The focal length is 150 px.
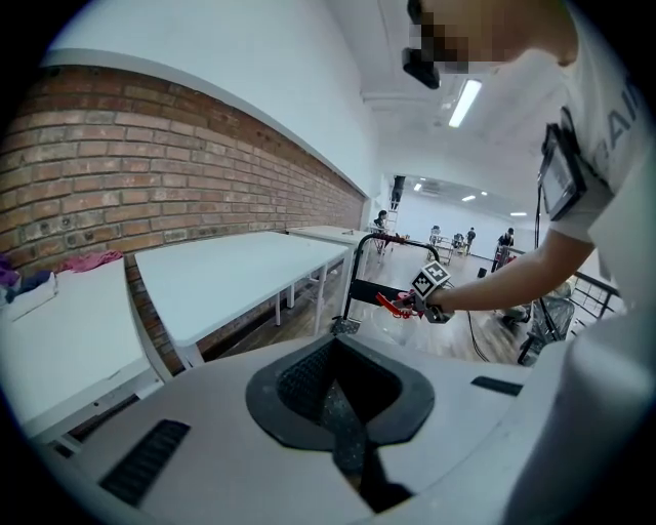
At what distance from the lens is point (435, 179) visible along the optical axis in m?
2.88

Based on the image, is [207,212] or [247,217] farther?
[247,217]

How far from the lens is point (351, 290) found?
3.250 feet

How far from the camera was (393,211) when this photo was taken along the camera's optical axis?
191.77 inches

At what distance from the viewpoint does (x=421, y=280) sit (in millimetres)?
388

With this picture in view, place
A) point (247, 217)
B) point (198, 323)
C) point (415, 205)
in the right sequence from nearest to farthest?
point (198, 323)
point (247, 217)
point (415, 205)

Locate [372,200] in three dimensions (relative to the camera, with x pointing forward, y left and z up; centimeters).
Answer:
(357.4, -100.6, 147.6)

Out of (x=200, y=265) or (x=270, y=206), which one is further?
(x=270, y=206)

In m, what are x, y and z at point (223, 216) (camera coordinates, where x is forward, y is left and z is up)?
(0.706, 0.567, 0.232)

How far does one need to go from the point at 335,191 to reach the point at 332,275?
120.5cm

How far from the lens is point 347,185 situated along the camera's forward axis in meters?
2.31

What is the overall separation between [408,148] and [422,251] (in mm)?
3604

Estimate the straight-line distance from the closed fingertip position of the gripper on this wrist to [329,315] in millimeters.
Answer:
1381

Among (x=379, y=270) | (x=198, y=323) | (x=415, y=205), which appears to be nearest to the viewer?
(x=198, y=323)

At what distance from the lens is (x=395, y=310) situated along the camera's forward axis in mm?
481

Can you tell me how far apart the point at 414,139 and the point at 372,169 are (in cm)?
131.1

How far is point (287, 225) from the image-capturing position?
1.23 m

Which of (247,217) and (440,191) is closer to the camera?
(247,217)

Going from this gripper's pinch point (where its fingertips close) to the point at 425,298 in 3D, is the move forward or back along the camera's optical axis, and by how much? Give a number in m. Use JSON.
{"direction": "forward", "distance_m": 0.275}

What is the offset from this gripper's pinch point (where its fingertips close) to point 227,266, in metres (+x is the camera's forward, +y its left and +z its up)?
(0.288, 0.310, 0.038)

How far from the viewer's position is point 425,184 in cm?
457.0

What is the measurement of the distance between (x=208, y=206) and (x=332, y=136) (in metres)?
1.27

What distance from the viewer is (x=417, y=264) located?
3.59m

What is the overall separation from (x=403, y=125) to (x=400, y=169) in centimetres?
107.0

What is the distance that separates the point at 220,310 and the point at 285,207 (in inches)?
41.92

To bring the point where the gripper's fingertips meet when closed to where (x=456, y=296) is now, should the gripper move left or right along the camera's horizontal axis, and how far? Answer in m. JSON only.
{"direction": "right", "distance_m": 0.311}

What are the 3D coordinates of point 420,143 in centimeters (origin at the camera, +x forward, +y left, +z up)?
(270.4, -201.8, 266.5)
